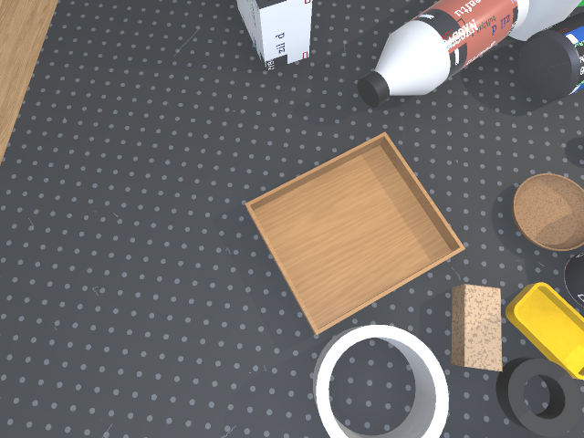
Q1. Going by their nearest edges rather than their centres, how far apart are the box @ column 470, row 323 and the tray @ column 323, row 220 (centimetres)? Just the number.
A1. 2

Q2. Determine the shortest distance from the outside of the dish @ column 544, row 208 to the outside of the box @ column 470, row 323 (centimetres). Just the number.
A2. 6

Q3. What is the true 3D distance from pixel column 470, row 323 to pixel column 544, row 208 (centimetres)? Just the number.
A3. 14

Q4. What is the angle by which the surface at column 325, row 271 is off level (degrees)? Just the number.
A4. 0

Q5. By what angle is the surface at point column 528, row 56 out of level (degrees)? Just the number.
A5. 90

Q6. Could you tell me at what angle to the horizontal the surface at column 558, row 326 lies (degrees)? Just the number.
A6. 0

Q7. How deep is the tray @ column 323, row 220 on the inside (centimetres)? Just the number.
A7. 2

